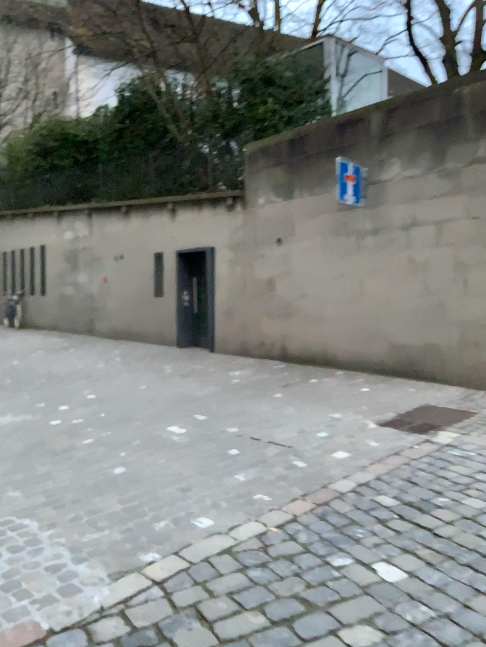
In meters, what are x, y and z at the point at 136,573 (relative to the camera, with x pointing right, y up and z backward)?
(-0.47, -1.15, -2.40)

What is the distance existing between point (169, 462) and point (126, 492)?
55 centimetres

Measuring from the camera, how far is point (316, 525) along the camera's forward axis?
284 cm

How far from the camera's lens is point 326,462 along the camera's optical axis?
374 cm

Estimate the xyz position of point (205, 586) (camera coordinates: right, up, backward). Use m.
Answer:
(-0.16, -1.15, -2.29)

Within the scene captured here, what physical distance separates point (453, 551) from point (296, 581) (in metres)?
0.79

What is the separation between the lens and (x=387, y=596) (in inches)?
86.5

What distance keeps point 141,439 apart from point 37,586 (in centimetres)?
205

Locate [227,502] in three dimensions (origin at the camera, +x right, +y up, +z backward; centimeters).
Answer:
(-8, -108, -311)

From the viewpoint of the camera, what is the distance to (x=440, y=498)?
3127mm

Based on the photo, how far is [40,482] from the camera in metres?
3.51

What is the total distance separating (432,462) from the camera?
3.68m

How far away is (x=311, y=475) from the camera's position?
352 cm

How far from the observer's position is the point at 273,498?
3178 millimetres

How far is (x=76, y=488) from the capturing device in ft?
11.1
